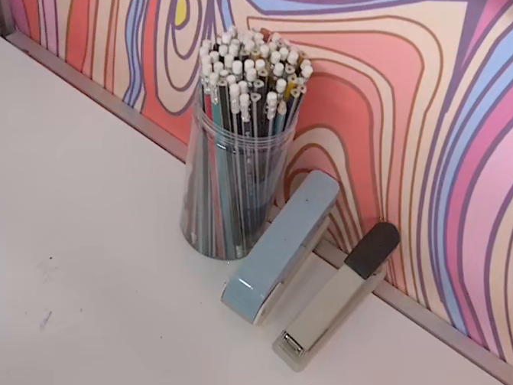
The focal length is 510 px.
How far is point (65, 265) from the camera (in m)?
0.457
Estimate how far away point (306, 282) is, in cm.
50.4
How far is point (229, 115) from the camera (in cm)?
37.9
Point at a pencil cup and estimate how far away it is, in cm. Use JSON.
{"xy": [235, 164], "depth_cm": 41.6}
